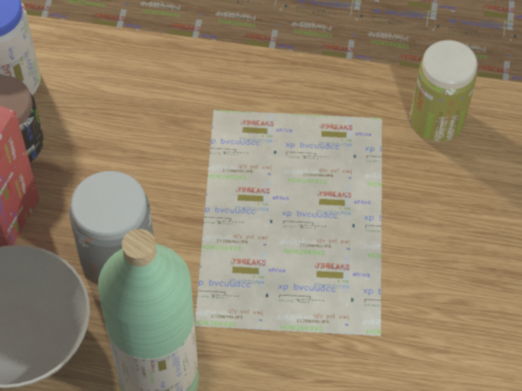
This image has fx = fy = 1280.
The camera is separated from the surface at column 371, row 217 by 1.5 m.
From the viewpoint of this photo, the jar near column 106, row 217 is 1.4 m away.
A string stretched from the jar near column 106, row 217 to the bottle near column 149, row 316 would measure 0.2 m.
The depth of the bottle near column 149, row 316 is 1.2 m.
